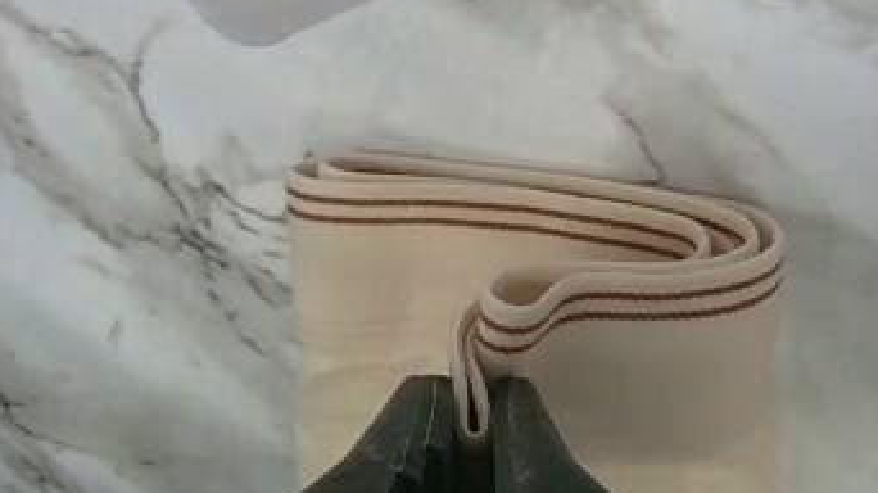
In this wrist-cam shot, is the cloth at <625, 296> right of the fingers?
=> Yep.
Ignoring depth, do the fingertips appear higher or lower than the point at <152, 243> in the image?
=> Lower.
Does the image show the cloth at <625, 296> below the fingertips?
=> Nope.
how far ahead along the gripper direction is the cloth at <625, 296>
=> 1.8 centimeters.
